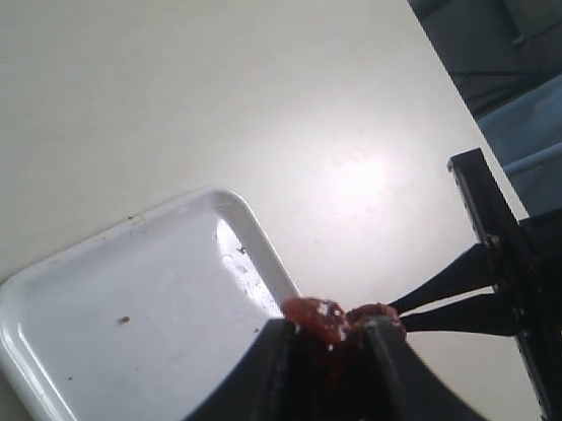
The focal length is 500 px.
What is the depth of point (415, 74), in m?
0.719
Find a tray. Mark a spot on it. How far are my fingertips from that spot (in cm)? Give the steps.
Where the fingertips would meet: pixel (329, 353), depth: about 12.0 cm
Tray: pixel (127, 325), depth: about 30.5 cm
Forward = object depth - fingertip depth = 30.5 - 12.0 = 18.5 cm
Right of the fingertips: about -12.0 cm
Down from the fingertips: about 3.1 cm
Total distance = sqrt(forward^2 + right^2 + down^2) = sqrt(18.5^2 + (-12.0)^2 + 3.1^2) = 22.3 cm
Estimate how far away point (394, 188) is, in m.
0.576
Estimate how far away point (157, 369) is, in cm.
30.8
